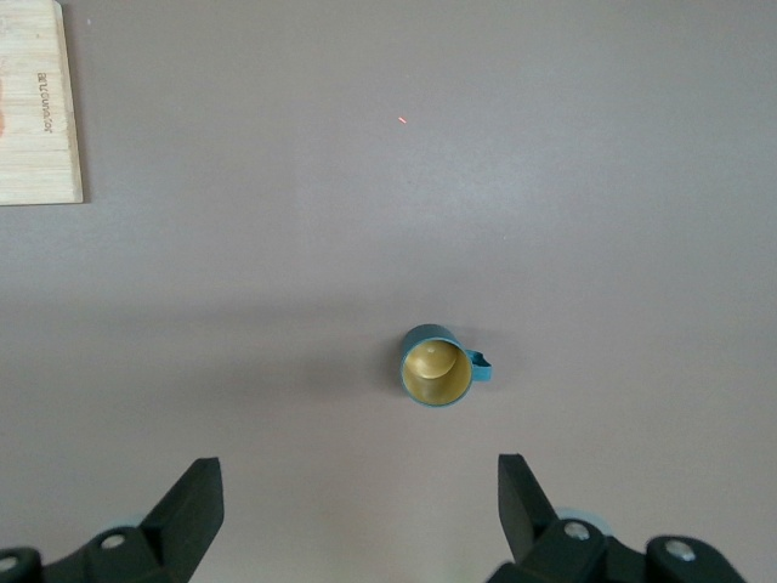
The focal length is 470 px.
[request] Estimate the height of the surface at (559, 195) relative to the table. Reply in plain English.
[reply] Its height is 0.0 centimetres.
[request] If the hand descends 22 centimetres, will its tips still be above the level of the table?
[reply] yep
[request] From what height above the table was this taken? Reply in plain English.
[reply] It's 60.1 centimetres up.
